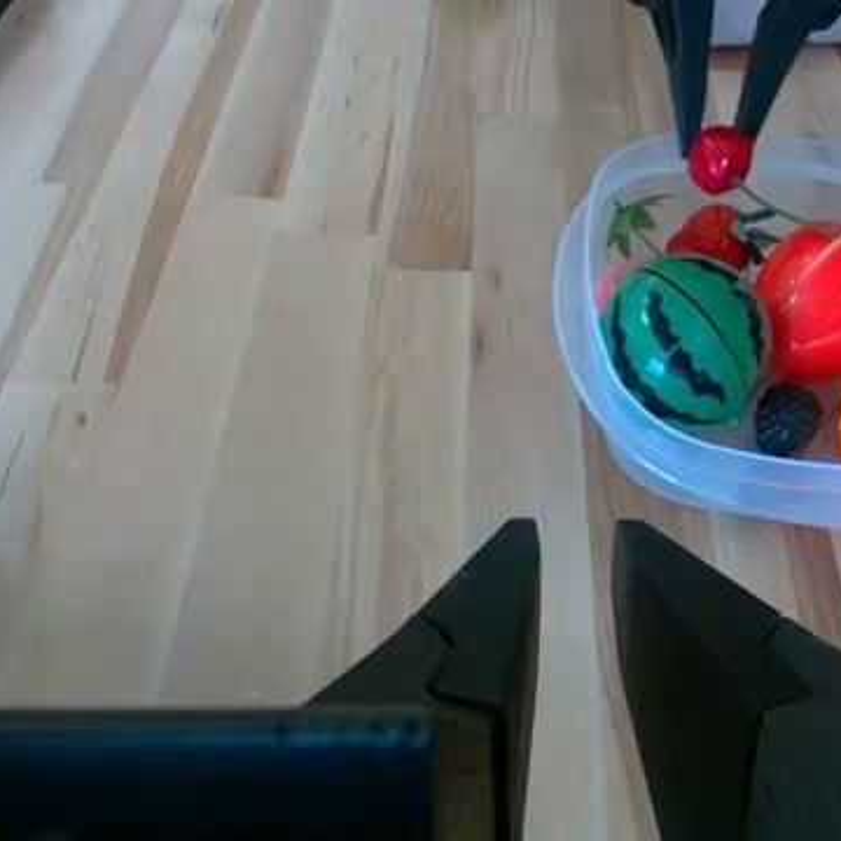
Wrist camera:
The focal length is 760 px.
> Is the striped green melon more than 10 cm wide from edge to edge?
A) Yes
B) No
B
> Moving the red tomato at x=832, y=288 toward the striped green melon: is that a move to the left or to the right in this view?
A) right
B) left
B
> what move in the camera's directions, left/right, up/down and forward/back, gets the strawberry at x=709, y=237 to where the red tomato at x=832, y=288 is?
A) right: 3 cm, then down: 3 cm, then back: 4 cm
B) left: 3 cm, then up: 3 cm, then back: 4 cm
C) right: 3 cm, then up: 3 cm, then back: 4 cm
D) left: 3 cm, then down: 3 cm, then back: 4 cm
A
